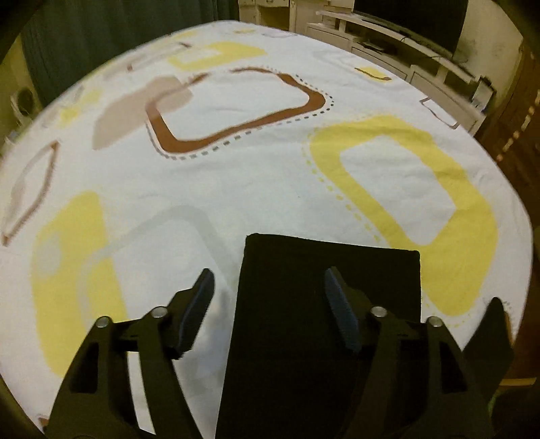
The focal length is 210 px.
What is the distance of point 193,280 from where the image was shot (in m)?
0.144

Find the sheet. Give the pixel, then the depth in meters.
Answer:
[236,186], 0.185 meters

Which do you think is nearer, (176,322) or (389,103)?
(176,322)

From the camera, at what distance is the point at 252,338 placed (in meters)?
0.116

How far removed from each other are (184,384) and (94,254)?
0.487 ft

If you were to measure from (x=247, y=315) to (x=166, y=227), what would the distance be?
0.336ft

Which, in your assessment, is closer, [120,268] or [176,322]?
[176,322]

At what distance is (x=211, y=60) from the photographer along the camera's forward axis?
0.380 m

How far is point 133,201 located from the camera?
0.180 metres

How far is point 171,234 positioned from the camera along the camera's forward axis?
16.2 centimetres

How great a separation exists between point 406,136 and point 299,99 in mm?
165

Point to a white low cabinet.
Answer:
(405, 54)

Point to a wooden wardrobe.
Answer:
(516, 118)

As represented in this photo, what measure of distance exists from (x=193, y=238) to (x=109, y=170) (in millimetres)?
171

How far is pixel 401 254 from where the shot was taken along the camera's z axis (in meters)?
0.147

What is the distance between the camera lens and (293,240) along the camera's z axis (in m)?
0.153

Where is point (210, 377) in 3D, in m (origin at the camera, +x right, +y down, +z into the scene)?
(-0.041, 0.111, 0.109)

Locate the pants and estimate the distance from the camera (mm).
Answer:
[287,304], 128 mm

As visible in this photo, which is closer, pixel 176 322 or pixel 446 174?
pixel 176 322

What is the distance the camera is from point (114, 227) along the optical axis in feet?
0.543

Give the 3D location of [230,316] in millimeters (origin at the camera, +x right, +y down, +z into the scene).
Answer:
(-28, 69, 132)
